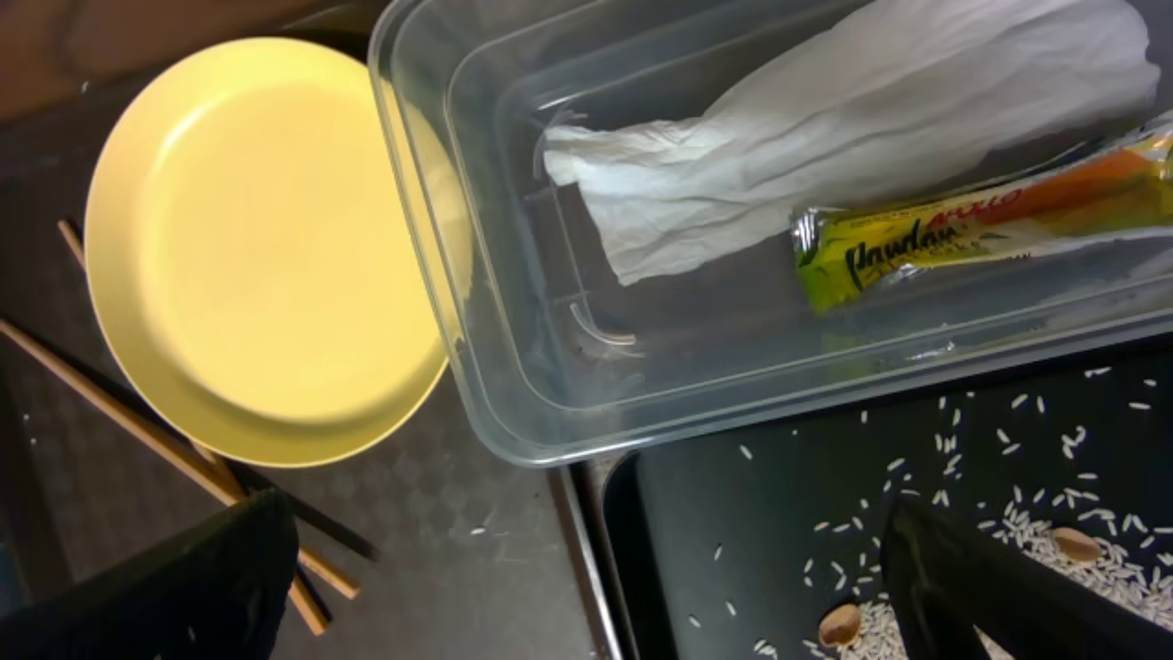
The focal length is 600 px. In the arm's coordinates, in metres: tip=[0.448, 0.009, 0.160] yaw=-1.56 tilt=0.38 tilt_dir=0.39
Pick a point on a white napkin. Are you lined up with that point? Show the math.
White napkin: pixel (935, 81)
Spot straight below the gripper: (618, 441)
Error right in the image ≈ 0.106 m
Error up in the image ≈ 0.115 m
Image right, in the arm's axes = (cos(yaw), sin(yaw)) = (cos(-1.56), sin(-1.56)) = (0.011, -1.000)
Image up, in the arm's axes = (-sin(yaw), cos(yaw)) = (1.000, 0.011)
Move = error right * image right + error up * image up = 0.106 * (0.011, -1.000) + 0.115 * (1.000, 0.011) = (0.116, -0.105) m
New position = tip + move = (0.448, 0.009) + (0.116, -0.105) = (0.564, -0.096) m
Length of the move = sqrt(0.116^2 + (-0.105)^2) = 0.156 m
Lined up (within 0.02 m)? 0.156 >= 0.02, so no
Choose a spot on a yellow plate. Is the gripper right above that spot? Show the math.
Yellow plate: pixel (266, 319)
Spot straight below the gripper: (618, 441)
Error right in the image ≈ -0.178 m
Error up in the image ≈ 0.025 m
Image right, in the arm's axes = (cos(yaw), sin(yaw)) = (cos(-1.56), sin(-1.56)) = (0.011, -1.000)
Image up, in the arm's axes = (-sin(yaw), cos(yaw)) = (1.000, 0.011)
Move = error right * image right + error up * image up = -0.178 * (0.011, -1.000) + 0.025 * (1.000, 0.011) = (0.023, 0.178) m
New position = tip + move = (0.448, 0.009) + (0.023, 0.178) = (0.471, 0.187) m
Length of the move = sqrt(0.023^2 + 0.178^2) = 0.179 m
Lined up (within 0.02 m)? 0.179 >= 0.02, so no
